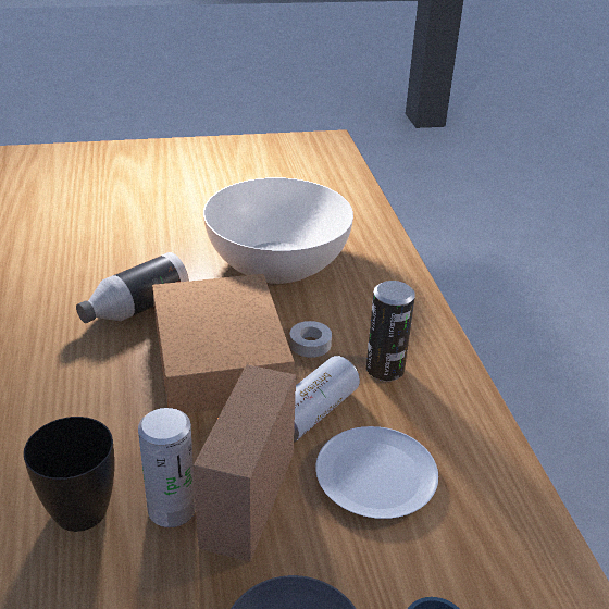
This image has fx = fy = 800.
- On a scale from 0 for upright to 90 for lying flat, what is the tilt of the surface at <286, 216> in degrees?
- about 38 degrees
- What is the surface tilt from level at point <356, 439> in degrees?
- about 18 degrees
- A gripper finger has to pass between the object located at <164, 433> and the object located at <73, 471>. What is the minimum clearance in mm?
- about 29 mm
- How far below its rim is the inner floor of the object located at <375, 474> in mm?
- about 8 mm
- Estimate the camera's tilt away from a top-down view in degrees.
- about 55 degrees
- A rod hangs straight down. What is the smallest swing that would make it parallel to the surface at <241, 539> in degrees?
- about 0 degrees
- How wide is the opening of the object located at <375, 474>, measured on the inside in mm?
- about 141 mm
